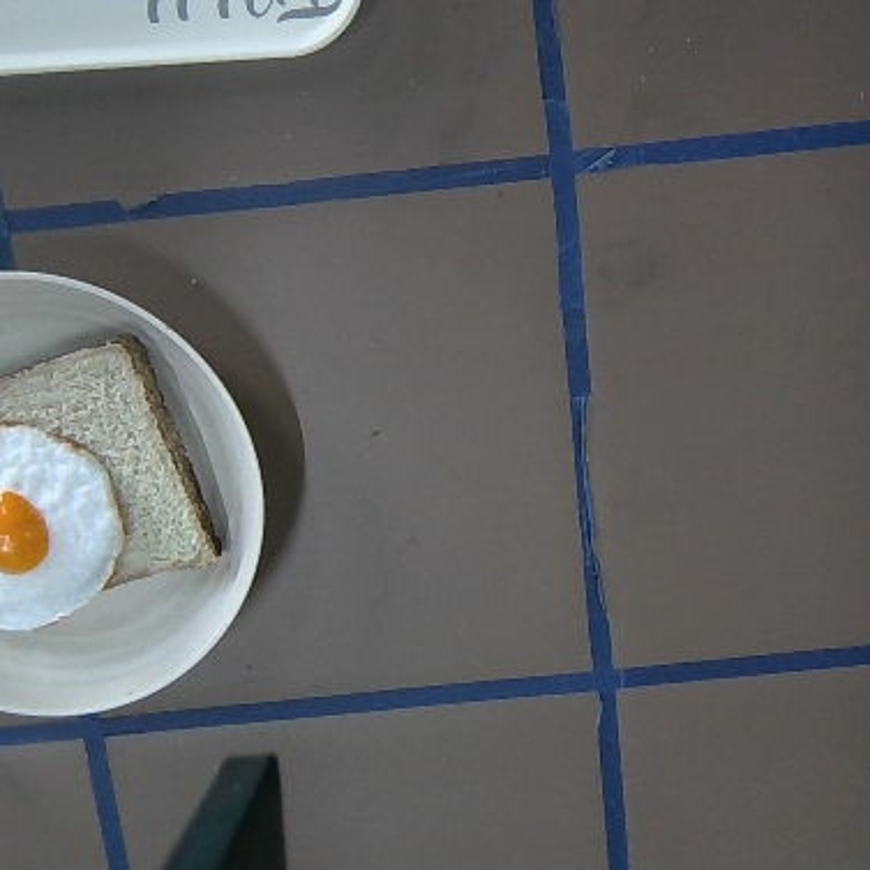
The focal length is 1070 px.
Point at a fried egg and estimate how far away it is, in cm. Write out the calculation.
Location: (17, 520)
Opposite edges: (18, 425), (18, 628)
Span in the image = 628 - 425 = 203 px
Actual span: about 9.1 cm
Distance from the camera = focal length * actual span / span in the image = 1070 * 9.1 / 203 = 48.0 cm
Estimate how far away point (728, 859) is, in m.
0.52
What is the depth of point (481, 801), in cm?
51.8
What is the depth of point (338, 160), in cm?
45.7
